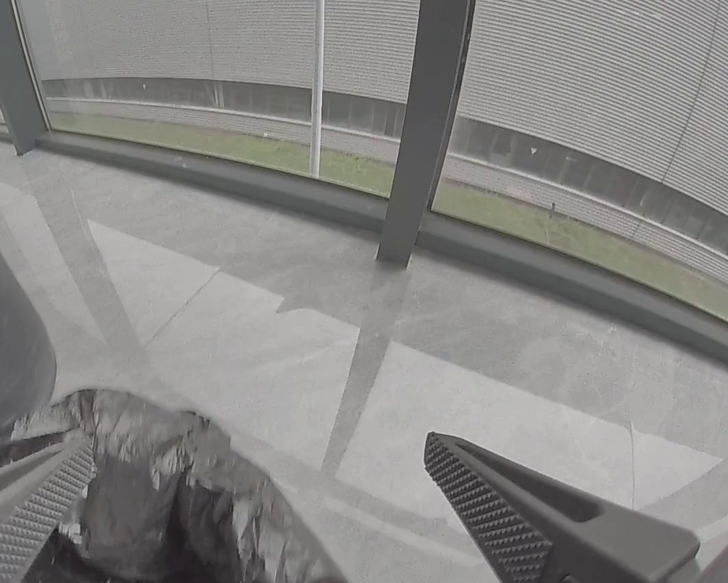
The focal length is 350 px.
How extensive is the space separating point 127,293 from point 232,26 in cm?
61.8

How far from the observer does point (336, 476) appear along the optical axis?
42.6 cm

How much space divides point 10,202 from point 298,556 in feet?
4.021

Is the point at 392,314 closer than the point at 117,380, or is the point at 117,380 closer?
the point at 117,380

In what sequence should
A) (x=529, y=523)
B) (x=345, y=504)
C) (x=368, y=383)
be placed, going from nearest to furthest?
(x=529, y=523), (x=345, y=504), (x=368, y=383)

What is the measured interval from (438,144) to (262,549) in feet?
1.864

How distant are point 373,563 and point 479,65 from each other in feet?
2.436

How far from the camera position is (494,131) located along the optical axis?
0.639 m

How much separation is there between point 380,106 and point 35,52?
1282mm

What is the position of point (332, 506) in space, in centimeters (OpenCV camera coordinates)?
(-2.4, 26.0, 40.0)

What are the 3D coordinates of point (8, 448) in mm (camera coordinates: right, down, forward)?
(-200, 103, 131)

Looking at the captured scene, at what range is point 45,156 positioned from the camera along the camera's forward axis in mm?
911

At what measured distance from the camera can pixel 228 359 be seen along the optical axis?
513mm

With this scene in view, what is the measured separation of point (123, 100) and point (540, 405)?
1.263 m

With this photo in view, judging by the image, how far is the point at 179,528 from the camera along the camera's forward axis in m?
0.156

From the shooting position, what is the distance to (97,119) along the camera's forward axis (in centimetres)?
87.7

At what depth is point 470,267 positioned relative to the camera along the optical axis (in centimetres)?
75.9

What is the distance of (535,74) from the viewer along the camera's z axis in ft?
1.781

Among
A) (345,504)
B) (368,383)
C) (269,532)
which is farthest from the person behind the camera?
(368,383)

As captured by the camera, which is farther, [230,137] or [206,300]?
[230,137]

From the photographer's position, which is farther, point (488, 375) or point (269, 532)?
point (488, 375)

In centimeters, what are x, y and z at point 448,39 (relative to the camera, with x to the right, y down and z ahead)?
(14.3, -35.0, 44.9)

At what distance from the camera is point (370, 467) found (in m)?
0.443
